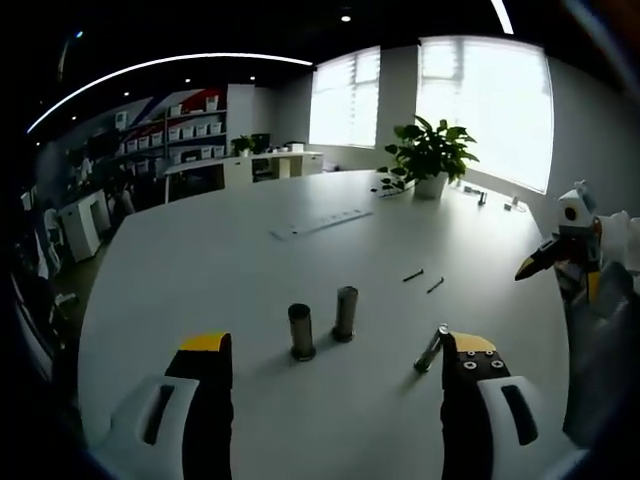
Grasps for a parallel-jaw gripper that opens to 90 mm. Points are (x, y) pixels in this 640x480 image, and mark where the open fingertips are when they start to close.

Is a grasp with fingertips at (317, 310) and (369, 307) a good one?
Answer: Yes

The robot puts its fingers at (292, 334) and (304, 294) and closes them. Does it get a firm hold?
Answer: No

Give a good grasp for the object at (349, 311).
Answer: [[333, 302], [362, 323]]

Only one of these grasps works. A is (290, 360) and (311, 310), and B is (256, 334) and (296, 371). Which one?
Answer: A

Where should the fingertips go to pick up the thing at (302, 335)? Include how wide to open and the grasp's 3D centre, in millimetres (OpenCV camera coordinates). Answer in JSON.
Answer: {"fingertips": [[279, 334], [322, 332]], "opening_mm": 41, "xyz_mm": [-31, 83, 182]}

